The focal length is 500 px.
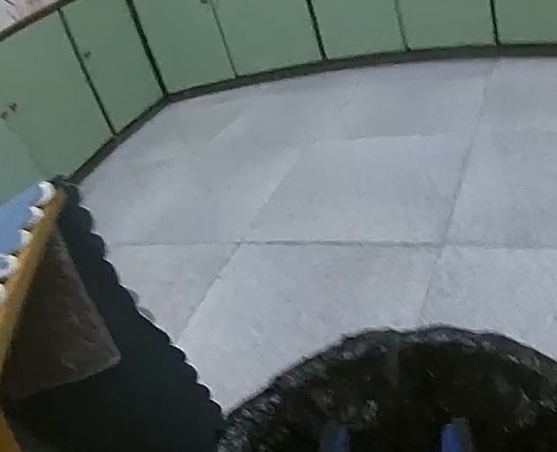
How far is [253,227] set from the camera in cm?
126.6

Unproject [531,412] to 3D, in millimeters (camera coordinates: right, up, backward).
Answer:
(202, -150, -341)

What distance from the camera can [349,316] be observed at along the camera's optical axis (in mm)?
894

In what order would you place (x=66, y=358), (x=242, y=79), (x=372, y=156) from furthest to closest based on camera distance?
(x=242, y=79), (x=372, y=156), (x=66, y=358)

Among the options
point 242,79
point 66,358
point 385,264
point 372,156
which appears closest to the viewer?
point 66,358

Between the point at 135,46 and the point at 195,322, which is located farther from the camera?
the point at 135,46

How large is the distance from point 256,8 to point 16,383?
1.922 metres

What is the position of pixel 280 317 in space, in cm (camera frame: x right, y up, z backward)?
(0.2, -17.7, -96.0)

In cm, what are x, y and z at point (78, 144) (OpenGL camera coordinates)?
(-92.4, 39.1, -212.3)

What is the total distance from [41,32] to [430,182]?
1.788 meters

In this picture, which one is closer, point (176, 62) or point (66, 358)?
point (66, 358)

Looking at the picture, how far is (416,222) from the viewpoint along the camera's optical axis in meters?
1.055

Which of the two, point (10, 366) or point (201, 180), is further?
point (201, 180)

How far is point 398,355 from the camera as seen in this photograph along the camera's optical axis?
410 millimetres

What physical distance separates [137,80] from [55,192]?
2.166 metres

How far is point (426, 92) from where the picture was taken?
1.640 meters

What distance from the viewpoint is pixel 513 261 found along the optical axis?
86.2 centimetres

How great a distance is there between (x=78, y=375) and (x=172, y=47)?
2.156m

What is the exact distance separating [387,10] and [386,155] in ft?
2.829

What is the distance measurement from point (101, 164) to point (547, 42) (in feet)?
6.465

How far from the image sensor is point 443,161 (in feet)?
4.033

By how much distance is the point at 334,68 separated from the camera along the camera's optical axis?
2.121 m

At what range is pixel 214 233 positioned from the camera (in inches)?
51.80
